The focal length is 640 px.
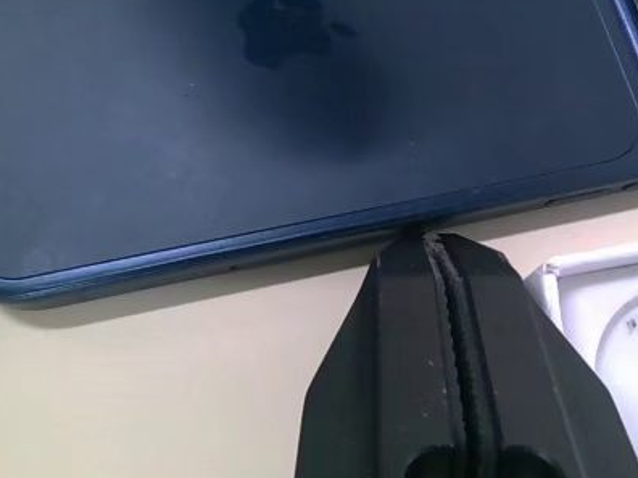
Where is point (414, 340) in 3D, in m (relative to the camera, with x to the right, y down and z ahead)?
(0.010, 0.011, 0.067)

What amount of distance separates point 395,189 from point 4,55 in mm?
64

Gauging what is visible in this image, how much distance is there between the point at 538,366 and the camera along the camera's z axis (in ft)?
0.208

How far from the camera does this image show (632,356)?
0.288ft

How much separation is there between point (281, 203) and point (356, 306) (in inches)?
0.85

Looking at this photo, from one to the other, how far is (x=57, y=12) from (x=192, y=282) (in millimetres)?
49

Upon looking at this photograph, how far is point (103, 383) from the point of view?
0.314ft

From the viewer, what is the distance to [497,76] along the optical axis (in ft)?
0.319

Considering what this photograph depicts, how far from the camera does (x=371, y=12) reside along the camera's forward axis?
0.102 m

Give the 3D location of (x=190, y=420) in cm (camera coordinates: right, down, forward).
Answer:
(-1.8, 2.6, 9.4)

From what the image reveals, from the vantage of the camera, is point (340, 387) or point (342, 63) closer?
point (340, 387)

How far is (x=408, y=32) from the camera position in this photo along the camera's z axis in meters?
0.100

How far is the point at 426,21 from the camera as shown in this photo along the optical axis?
0.330 feet

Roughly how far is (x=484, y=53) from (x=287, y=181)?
0.038 m

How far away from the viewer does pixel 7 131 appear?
0.097 meters

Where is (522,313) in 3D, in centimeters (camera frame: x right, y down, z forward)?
(2.3, 0.8, 7.1)

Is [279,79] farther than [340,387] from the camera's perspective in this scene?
Yes

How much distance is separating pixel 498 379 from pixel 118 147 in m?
0.064

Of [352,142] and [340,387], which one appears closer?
[340,387]

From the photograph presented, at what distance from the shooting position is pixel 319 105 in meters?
0.097
